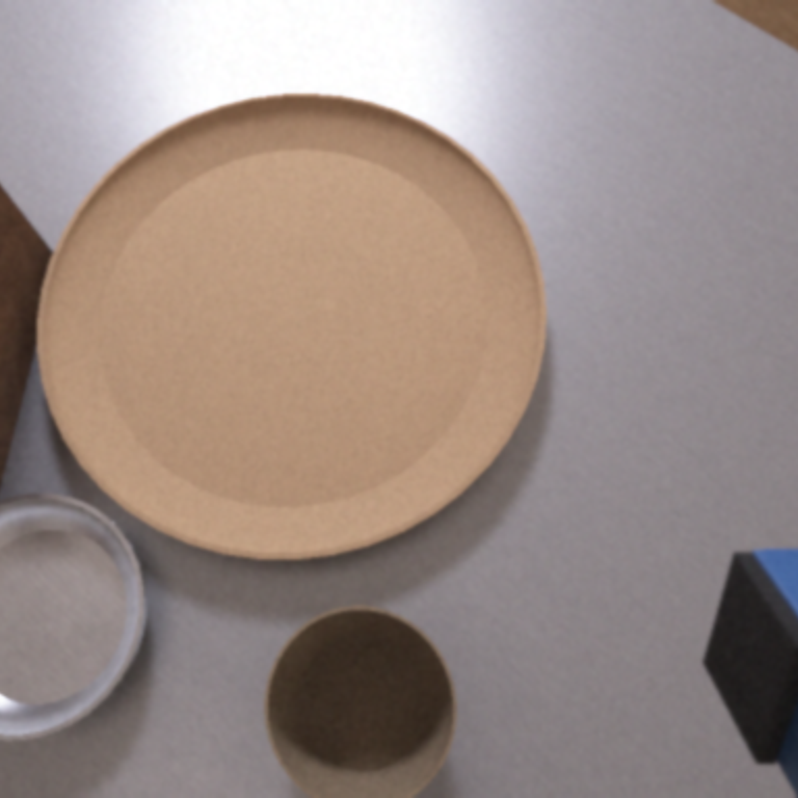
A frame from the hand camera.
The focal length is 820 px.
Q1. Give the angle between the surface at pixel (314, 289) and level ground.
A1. 0 degrees

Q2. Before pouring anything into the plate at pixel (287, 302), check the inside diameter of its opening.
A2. 0.25 meters

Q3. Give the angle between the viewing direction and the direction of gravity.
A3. 19 degrees

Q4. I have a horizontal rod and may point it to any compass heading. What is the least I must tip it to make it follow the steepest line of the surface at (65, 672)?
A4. 0 degrees

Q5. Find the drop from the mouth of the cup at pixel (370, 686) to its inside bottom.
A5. 0.05 meters

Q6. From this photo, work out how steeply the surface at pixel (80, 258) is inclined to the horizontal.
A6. 33 degrees

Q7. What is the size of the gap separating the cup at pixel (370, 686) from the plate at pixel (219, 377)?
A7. 0.03 meters

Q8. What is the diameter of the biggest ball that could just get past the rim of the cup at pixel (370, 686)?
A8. 0.07 meters

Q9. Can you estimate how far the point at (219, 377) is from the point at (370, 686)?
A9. 0.17 meters

